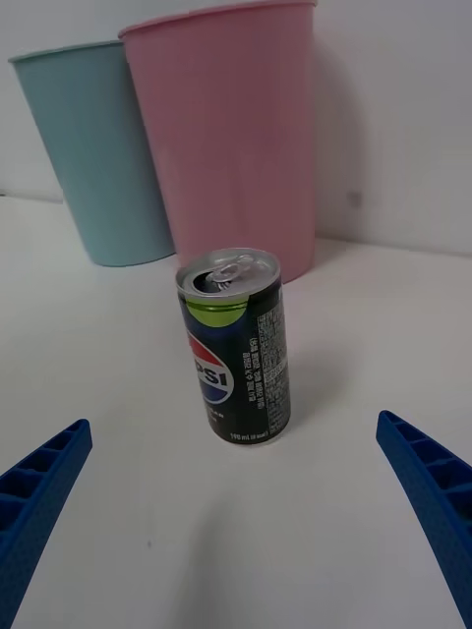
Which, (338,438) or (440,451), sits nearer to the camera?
(440,451)

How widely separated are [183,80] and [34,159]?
2.015 ft

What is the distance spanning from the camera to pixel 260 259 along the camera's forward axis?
0.648ft

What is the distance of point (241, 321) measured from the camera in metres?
0.177

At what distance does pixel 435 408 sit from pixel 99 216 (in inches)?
14.95

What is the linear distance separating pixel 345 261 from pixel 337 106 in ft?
0.505

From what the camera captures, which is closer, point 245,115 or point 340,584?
point 340,584

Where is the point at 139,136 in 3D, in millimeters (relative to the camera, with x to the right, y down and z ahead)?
(-96, -188, 398)

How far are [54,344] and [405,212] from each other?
1.202ft

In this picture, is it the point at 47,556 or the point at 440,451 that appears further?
the point at 47,556

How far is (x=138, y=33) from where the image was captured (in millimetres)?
278

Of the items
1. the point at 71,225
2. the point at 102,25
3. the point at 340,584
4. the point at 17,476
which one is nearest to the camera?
the point at 17,476

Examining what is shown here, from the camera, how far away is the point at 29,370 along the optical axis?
31.9 centimetres

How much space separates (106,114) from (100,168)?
0.053m

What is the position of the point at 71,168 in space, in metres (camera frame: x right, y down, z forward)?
(-0.172, -0.159, 0.411)

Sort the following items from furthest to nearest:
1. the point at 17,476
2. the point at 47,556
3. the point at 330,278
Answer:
1. the point at 330,278
2. the point at 47,556
3. the point at 17,476

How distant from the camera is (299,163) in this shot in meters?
0.333

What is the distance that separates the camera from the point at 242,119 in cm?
29.4

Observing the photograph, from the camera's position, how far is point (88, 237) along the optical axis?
464 millimetres

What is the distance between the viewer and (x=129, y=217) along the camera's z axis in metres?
0.436

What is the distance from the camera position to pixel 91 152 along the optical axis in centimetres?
39.5

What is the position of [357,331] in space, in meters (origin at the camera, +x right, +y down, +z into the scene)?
(0.098, 0.011, 0.303)

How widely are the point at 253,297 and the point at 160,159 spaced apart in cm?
22.4
